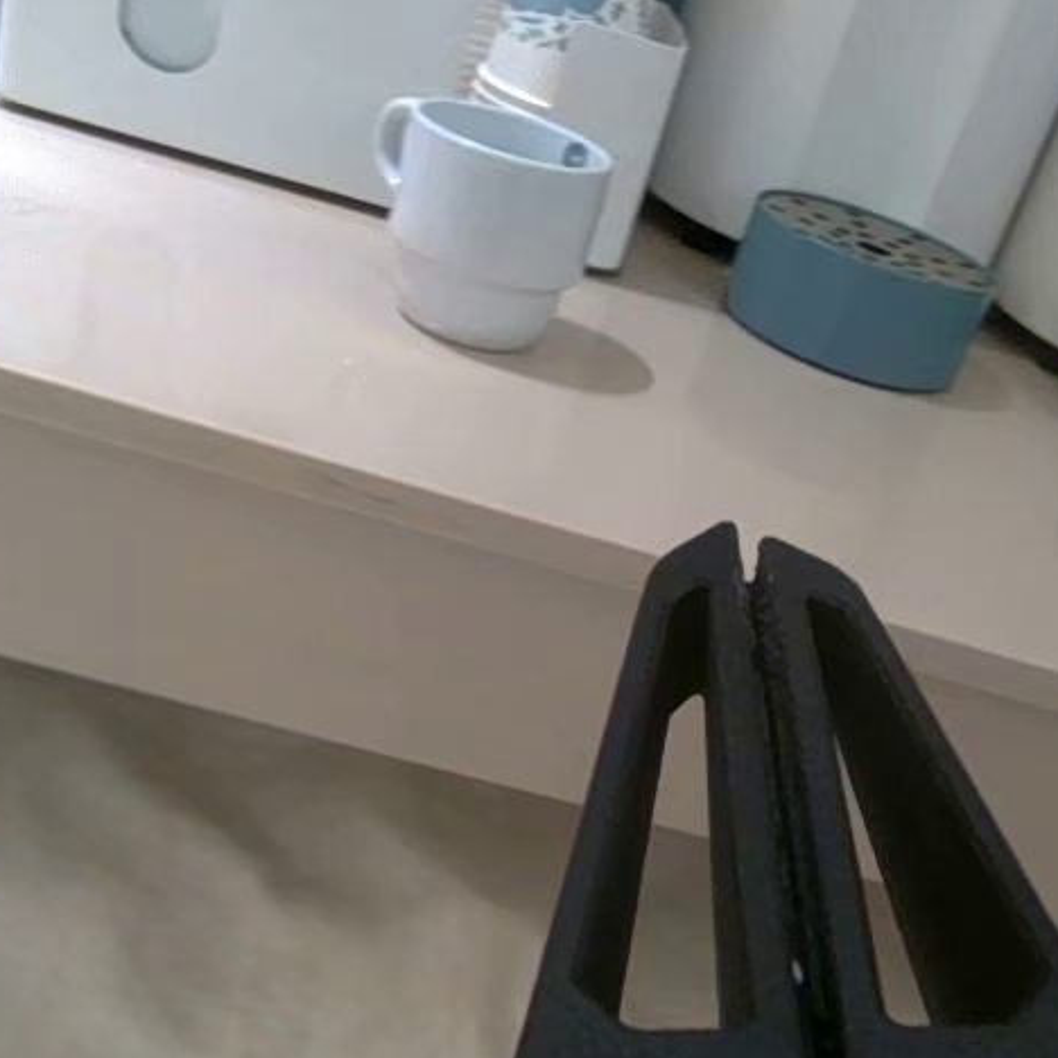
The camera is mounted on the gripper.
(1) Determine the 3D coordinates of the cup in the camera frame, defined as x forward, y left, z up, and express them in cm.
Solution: 51.3, 4.5, 16.1
